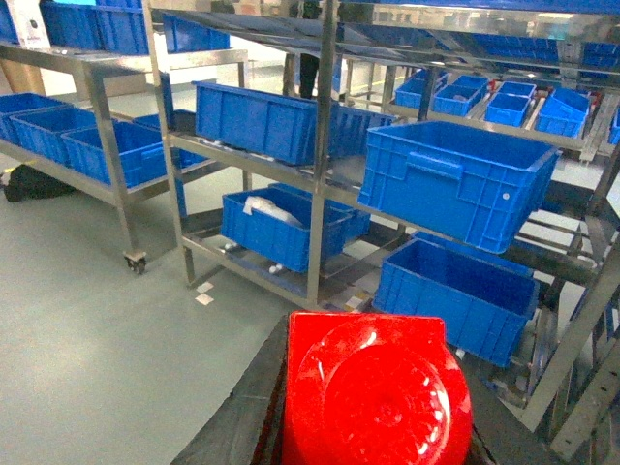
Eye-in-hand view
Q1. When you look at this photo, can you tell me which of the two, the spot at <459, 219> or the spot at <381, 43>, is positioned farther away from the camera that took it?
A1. The spot at <381, 43>.

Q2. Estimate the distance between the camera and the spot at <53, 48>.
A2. 1.62 meters.

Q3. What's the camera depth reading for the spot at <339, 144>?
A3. 1.26 meters.

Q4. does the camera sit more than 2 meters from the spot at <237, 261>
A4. Nope.

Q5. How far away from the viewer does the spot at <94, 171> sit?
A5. 1.67 meters.

